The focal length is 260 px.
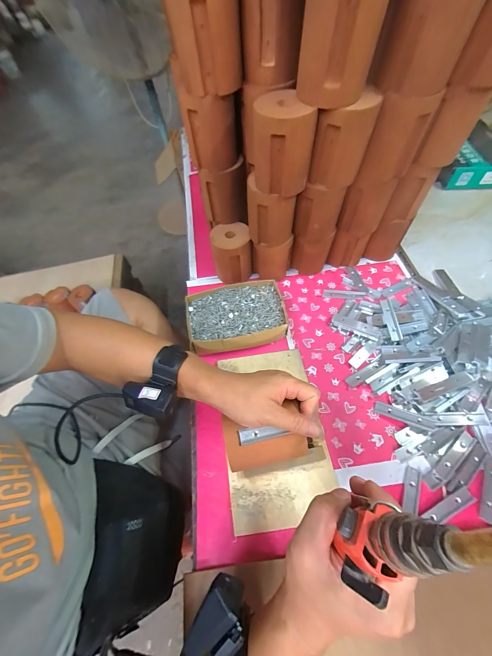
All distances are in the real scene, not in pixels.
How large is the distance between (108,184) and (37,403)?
192.4 cm

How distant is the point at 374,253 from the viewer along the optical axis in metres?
0.550

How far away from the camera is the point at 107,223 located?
1.679m

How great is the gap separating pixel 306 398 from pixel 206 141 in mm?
403

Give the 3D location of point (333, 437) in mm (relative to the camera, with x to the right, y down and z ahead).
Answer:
(130, 164, 392)

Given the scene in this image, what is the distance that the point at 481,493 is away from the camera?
339 millimetres

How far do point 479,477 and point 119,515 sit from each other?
494 millimetres

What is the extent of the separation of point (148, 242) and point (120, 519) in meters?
1.536

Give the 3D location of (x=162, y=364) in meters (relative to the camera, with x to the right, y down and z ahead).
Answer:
(-0.107, 0.047, 0.334)

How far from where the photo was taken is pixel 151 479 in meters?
0.441

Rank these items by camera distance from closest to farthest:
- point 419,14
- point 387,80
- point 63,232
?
1. point 419,14
2. point 387,80
3. point 63,232

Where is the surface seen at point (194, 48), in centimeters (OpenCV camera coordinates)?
(-6.2, -33.8, 31.7)

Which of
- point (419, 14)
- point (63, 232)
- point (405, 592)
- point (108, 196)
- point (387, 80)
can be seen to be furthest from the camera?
point (108, 196)

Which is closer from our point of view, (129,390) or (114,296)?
(129,390)

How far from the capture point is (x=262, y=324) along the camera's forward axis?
45.0cm

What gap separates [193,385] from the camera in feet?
1.081

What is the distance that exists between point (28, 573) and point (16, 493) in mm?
66

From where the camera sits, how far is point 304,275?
569mm

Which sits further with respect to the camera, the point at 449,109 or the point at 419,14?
the point at 449,109

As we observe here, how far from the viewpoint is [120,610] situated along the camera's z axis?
34.6 centimetres

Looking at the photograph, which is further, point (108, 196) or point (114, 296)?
point (108, 196)

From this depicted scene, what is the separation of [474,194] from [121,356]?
0.845m

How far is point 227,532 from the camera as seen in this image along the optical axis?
13.35 inches
